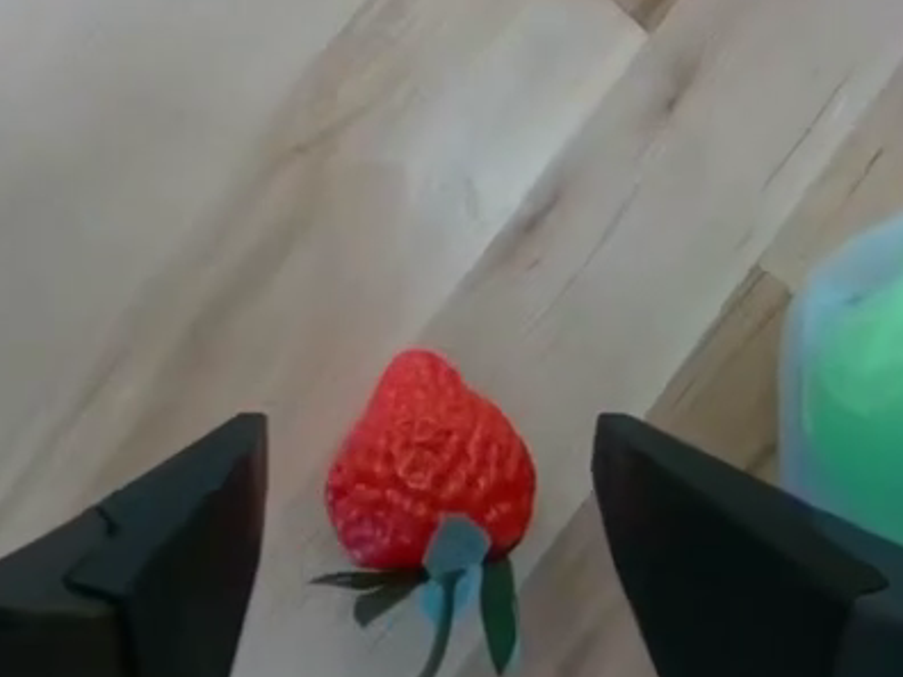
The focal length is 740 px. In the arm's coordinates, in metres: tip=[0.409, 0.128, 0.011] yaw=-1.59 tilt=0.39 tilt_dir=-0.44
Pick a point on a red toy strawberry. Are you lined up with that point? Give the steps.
Red toy strawberry: at (432, 477)
Where the gripper would land: (442, 448)
Gap right in the image: about -0.002 m
Gap up in the image: about -0.005 m
Image right, in the arm's axes = (cos(yaw), sin(yaw)) = (cos(-1.59), sin(-1.59)) = (-0.019, -1.000)
Image up, in the arm's axes = (-sin(yaw), cos(yaw)) = (1.000, -0.019)
Move = gap right * image right + gap up * image up = -0.002 * (-0.019, -1.000) + (-0.005) * (1.000, -0.019) = (-0.005, 0.002) m
New position = tip + move = (0.409, 0.128) + (-0.005, 0.002) = (0.404, 0.130) m
Length of the move = sqrt((-0.005)^2 + 0.002^2) = 0.005 m
Lined up (within 0.02 m)? 0.005 < 0.02, so yes
